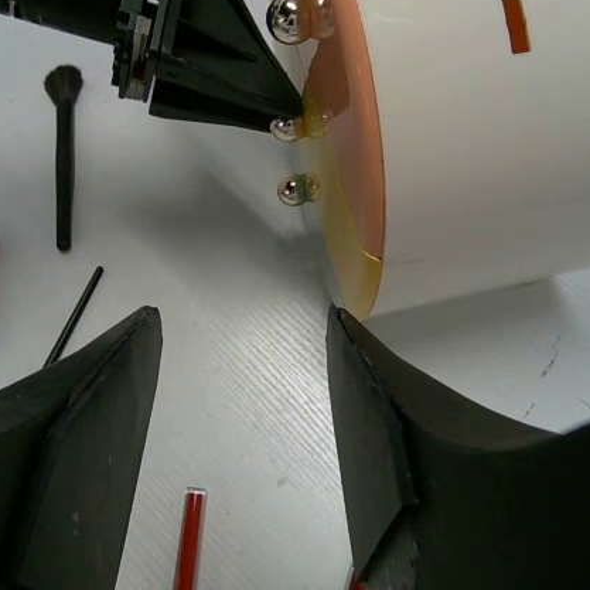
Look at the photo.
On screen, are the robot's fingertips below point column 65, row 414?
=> no
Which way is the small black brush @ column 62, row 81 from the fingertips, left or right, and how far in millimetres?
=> left 184
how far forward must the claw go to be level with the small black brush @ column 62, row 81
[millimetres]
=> 365
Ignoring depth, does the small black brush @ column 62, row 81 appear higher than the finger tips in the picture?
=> yes
